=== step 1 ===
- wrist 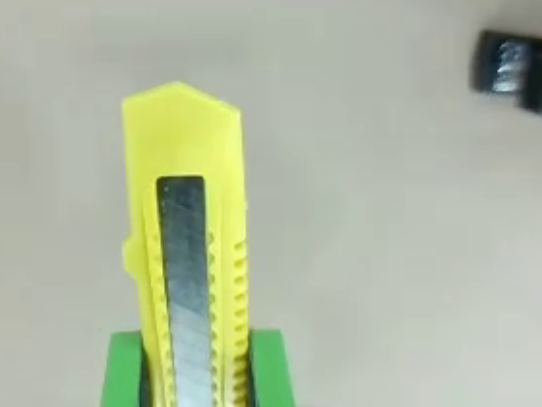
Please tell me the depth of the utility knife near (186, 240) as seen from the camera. ~12.4 cm
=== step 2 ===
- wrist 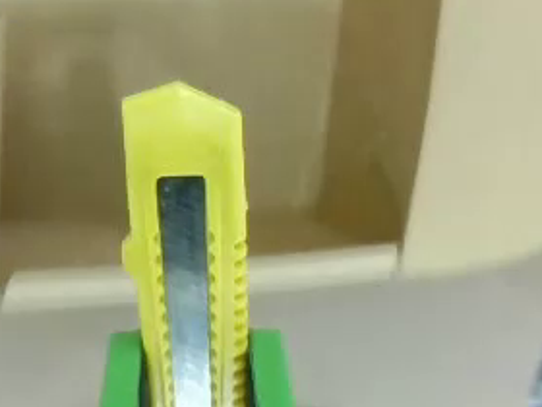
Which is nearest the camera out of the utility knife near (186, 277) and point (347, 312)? the utility knife near (186, 277)
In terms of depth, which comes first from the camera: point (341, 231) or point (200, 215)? point (200, 215)
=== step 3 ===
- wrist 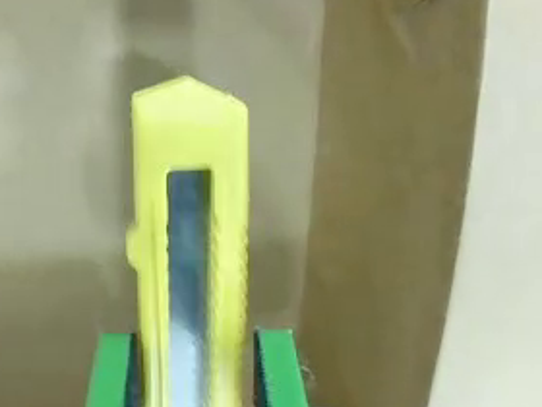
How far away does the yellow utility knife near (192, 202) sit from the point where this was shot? ~12.5 cm
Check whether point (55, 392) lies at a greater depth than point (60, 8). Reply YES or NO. YES
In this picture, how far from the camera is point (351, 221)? ~23.4 cm
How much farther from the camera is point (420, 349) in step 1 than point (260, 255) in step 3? 16.3 cm
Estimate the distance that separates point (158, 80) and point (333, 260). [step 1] ~13.8 cm
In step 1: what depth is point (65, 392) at ~39.3 cm
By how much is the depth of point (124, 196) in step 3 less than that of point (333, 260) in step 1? 15.2 cm
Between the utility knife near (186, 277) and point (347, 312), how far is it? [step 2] ~31.8 cm
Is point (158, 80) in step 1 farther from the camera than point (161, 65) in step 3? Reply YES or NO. YES
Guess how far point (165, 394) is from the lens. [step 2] ~13.1 cm
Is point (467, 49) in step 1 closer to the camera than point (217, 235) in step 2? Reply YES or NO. NO
